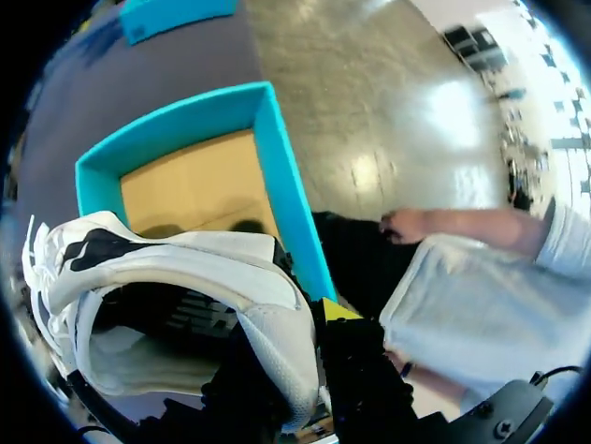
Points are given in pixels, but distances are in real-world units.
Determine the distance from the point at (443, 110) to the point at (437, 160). 36.0 in
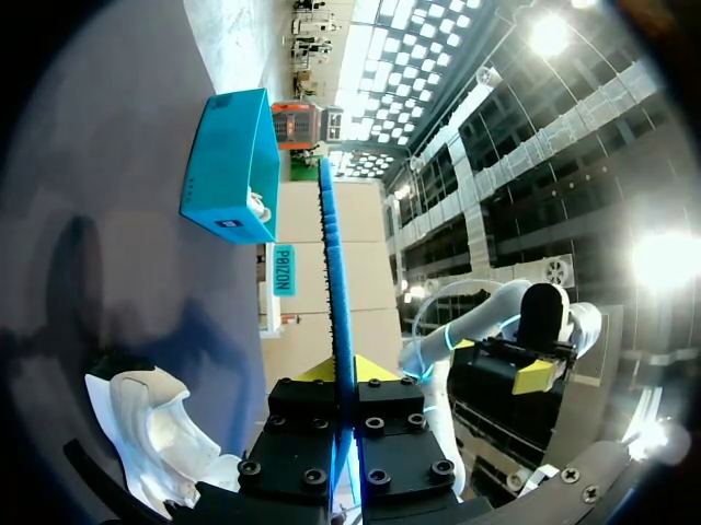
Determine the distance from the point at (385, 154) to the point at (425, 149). 61.0 in
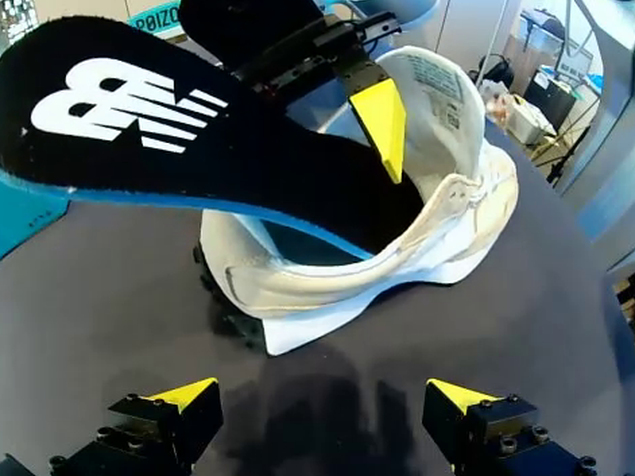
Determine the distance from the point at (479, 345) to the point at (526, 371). 2.2 in
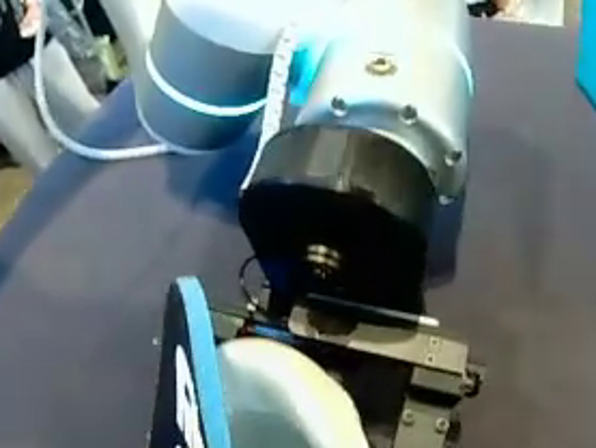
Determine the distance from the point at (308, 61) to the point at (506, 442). 9.4 in
